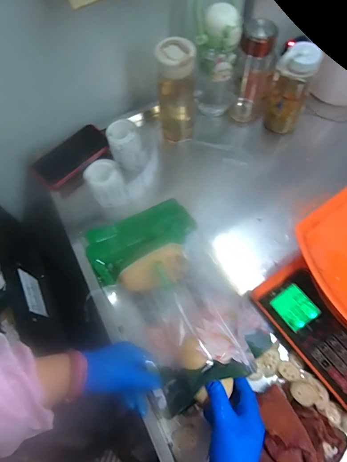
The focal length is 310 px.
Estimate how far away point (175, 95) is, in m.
0.604
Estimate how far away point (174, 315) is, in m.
0.479
